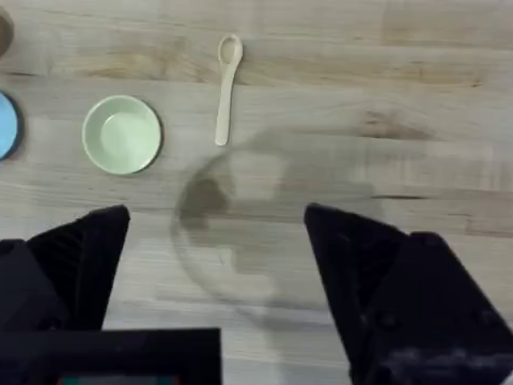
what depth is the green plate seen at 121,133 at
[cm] ~39.8 cm
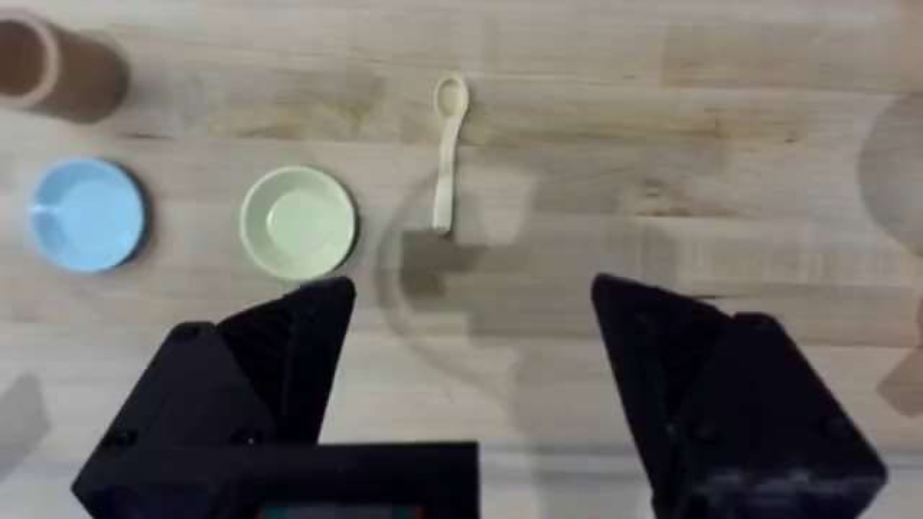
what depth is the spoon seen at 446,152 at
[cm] ~37.0 cm
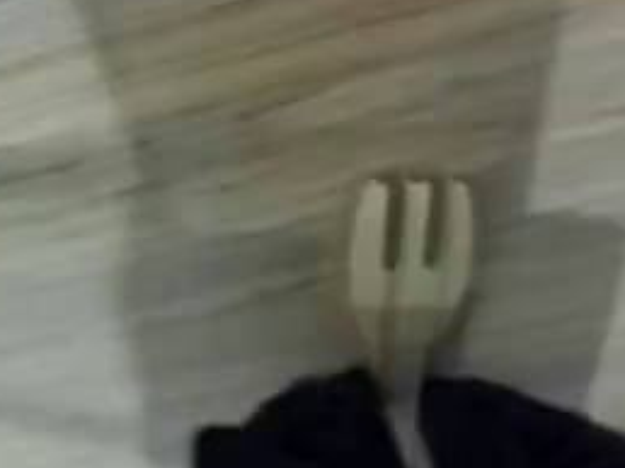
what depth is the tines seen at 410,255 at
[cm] ~18.7 cm
